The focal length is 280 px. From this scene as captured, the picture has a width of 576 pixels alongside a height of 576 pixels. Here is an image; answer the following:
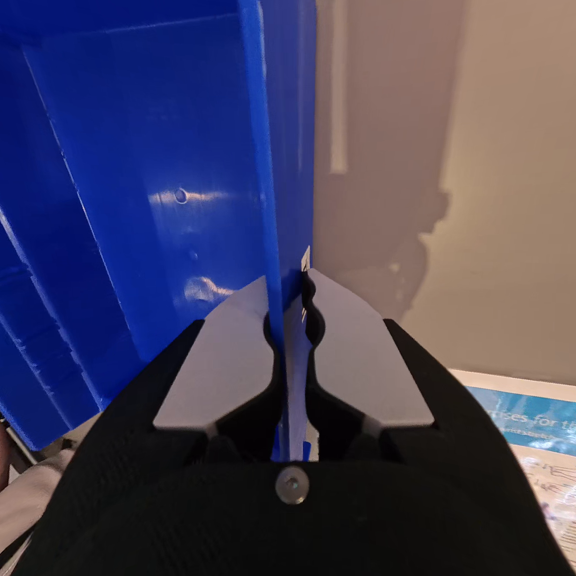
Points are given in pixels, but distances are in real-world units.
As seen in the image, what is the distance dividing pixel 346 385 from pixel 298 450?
0.112m

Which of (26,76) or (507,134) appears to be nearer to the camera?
(507,134)

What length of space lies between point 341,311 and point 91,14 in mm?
188

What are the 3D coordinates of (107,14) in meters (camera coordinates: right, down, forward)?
(-0.087, -0.133, 0.141)

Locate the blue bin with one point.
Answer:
[143, 134]

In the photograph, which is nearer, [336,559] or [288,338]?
[336,559]

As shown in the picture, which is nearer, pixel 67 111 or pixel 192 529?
pixel 192 529

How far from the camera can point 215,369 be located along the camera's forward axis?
0.257 feet

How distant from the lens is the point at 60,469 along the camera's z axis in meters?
0.467

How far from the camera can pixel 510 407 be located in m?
0.191

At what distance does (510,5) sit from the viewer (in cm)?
10.9

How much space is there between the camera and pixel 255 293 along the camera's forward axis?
0.361 feet

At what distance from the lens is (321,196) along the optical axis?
16.5 cm

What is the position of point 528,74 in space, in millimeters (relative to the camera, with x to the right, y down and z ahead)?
(102, -90, 116)

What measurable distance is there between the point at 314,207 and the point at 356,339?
104 millimetres

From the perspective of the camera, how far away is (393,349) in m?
0.083

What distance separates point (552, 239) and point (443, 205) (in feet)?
0.184

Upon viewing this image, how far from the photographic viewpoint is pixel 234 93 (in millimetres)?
149
